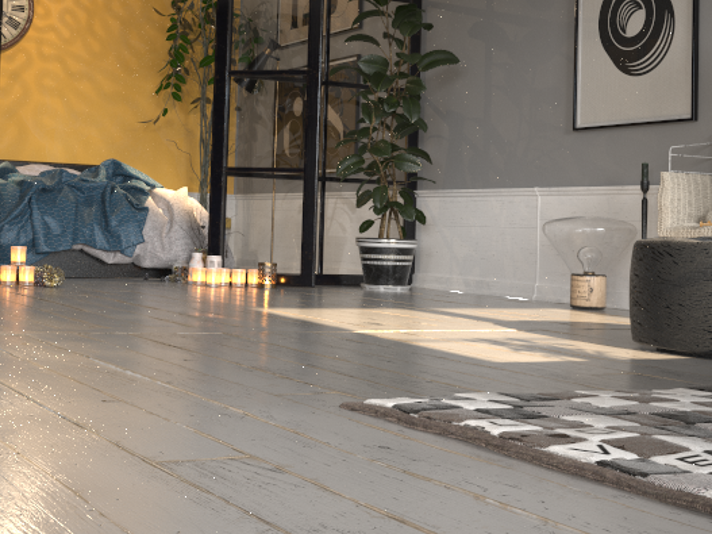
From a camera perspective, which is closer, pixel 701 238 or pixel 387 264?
pixel 701 238

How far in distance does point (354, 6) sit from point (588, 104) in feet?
5.86

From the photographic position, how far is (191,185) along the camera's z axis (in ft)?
31.5

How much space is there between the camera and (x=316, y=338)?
370 cm

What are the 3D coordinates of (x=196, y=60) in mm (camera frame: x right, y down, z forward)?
(-1244, -1613, 9191)

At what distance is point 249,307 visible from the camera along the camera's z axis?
4.98 m

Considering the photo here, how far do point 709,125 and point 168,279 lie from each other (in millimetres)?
3089

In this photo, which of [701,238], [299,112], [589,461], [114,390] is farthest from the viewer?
[299,112]

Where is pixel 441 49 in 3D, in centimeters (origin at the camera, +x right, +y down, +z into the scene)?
(52, -133, 730)

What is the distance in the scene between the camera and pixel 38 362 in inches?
110

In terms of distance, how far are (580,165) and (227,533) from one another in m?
5.13

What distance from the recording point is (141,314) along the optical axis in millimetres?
4379

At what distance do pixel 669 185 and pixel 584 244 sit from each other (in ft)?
1.68

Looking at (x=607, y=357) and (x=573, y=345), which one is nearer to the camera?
(x=607, y=357)

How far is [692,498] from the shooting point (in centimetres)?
155

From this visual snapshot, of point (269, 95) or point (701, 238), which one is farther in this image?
point (269, 95)

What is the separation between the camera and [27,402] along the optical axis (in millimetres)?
2197

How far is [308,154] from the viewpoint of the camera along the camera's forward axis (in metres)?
6.65

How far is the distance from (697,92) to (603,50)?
0.66m

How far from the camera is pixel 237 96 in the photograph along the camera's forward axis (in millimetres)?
6768

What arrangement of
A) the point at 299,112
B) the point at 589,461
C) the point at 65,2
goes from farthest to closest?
the point at 65,2 > the point at 299,112 > the point at 589,461

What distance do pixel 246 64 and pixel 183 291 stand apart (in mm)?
1520

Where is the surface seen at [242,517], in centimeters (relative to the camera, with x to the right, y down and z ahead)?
(-13, 29, 140)
